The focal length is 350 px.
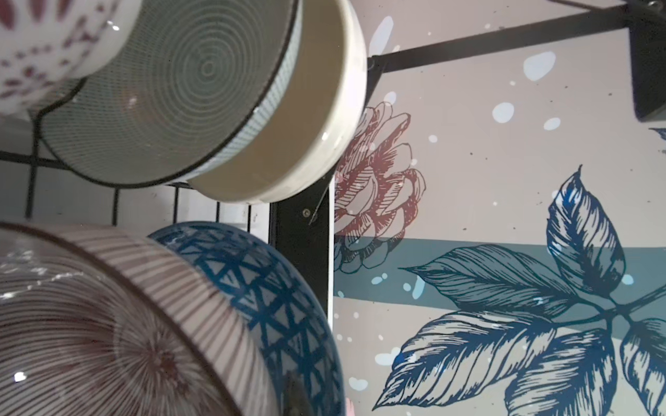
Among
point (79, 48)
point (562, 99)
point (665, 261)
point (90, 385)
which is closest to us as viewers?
point (79, 48)

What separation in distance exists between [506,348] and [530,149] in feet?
0.73

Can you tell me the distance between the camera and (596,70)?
0.45 m

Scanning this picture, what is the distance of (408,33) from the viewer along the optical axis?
1.732 ft

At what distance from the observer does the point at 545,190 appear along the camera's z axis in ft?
1.50

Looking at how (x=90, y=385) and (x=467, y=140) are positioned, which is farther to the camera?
(x=467, y=140)

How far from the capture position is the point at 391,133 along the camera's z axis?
52.9 centimetres

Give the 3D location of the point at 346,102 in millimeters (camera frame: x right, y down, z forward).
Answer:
(4, -39, 141)

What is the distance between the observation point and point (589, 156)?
445 millimetres

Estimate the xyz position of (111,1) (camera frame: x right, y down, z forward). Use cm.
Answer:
(-4.6, -4.0, 6.5)

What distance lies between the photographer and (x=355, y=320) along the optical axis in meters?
0.53

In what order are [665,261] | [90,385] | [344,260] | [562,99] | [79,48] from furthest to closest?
1. [344,260]
2. [562,99]
3. [665,261]
4. [90,385]
5. [79,48]

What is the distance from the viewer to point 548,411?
450 millimetres

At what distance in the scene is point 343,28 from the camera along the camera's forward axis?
0.439 feet

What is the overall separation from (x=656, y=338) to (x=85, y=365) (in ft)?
1.68

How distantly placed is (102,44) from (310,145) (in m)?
0.08

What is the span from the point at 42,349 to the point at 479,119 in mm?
498

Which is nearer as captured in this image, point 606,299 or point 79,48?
point 79,48

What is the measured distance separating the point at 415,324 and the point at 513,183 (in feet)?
0.68

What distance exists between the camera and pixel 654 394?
0.42m

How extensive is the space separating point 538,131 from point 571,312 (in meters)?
0.19

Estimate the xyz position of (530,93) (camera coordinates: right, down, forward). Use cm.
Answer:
(23.1, -13.0, 46.8)

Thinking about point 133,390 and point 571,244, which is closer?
point 133,390
